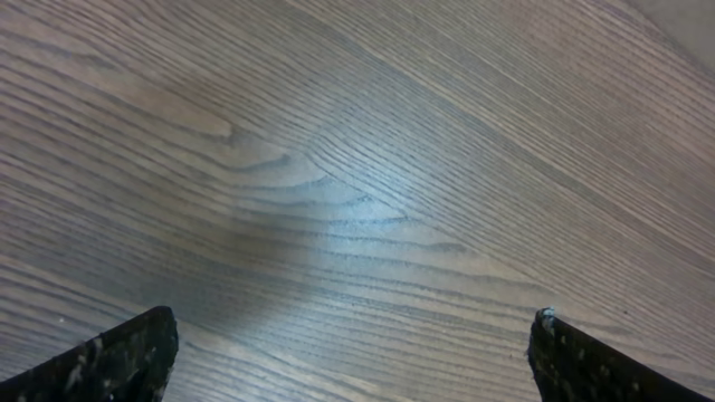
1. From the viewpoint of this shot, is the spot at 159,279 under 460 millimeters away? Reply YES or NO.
YES
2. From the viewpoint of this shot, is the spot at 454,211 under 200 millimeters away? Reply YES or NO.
NO
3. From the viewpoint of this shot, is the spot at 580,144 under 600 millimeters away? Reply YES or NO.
YES
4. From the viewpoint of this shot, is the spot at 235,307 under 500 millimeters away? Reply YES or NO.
YES
